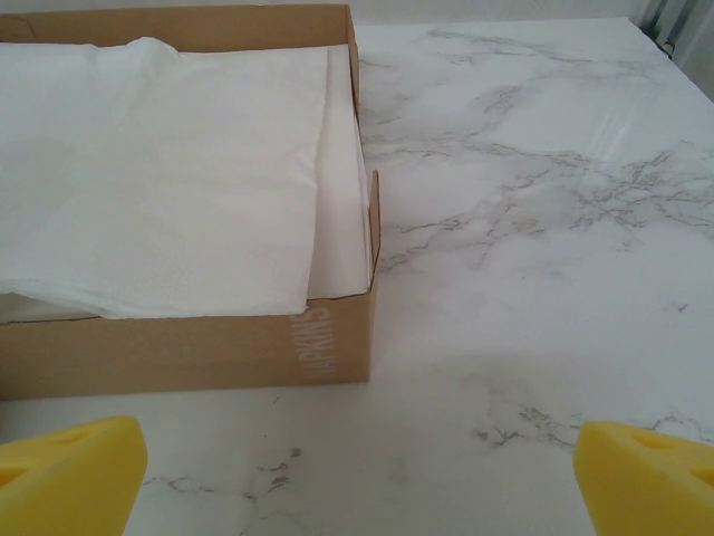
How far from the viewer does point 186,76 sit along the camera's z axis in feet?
0.781

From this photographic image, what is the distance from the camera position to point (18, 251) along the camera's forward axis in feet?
0.432

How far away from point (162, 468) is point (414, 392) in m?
0.093

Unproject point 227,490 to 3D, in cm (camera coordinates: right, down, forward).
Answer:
(-4.4, 7.3, 14.6)

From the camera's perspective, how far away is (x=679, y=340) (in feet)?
0.589

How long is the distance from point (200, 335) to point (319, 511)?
0.069 m

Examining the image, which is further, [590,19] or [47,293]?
[590,19]

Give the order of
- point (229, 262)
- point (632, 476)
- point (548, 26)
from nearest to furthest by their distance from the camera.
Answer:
point (632, 476) < point (229, 262) < point (548, 26)

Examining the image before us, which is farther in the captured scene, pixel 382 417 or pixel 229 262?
pixel 382 417

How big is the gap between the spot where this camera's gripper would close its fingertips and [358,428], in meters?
0.069

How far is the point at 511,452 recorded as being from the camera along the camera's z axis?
153mm

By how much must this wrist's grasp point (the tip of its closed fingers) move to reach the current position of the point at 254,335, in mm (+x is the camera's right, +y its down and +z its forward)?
(-31, -16, 40)

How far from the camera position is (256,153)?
19.2 centimetres

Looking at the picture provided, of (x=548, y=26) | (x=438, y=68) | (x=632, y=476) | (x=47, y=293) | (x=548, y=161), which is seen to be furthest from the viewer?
(x=548, y=26)

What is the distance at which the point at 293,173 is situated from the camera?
7.21 inches

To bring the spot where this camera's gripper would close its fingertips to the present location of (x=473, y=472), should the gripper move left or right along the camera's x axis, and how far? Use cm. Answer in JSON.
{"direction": "right", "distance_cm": 3.9}

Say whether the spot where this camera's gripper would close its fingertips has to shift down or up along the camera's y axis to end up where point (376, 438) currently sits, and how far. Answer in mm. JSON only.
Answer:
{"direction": "down", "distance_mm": 24}

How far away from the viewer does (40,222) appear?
14.5cm

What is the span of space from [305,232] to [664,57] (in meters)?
0.335

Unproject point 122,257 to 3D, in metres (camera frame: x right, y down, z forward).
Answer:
(-0.073, -0.004, 0.135)

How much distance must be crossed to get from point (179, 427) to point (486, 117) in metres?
0.245

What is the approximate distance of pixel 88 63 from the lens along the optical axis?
24.0 cm

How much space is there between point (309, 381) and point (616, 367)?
0.395 feet

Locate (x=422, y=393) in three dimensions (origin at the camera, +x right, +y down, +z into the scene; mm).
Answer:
(25, 46, 167)

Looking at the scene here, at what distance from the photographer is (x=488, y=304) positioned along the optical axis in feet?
0.629

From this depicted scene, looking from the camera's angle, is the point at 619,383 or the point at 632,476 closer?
the point at 632,476

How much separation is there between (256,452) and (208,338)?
49 mm
